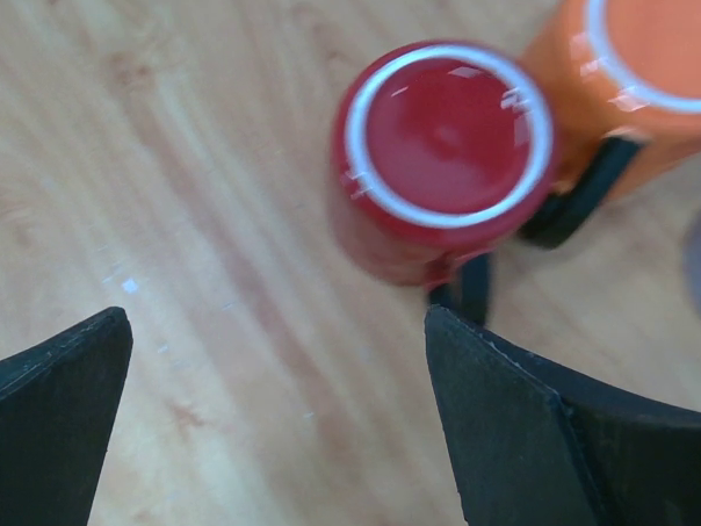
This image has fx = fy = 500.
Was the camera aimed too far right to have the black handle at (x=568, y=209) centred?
No.
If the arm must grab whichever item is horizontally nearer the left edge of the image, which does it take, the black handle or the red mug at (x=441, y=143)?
The red mug.
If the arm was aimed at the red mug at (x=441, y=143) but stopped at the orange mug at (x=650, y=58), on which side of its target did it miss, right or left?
Right.
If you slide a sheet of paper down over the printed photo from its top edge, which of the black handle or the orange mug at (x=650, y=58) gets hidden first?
The orange mug.
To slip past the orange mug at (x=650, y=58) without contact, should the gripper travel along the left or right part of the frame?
Left.
